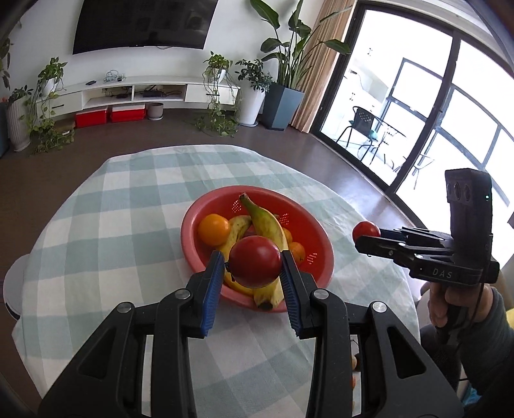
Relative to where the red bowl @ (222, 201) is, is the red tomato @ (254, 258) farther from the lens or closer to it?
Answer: Closer
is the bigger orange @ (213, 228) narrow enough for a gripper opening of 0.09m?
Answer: Yep
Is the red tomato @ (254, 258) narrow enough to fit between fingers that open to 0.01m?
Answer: Nope
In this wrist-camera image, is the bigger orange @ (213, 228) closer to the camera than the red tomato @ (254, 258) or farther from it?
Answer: Farther
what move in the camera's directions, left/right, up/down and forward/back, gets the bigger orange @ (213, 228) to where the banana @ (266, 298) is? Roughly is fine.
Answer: 0.06m to the right / 0.05m down / 0.08m back
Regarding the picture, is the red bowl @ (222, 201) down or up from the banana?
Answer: Up
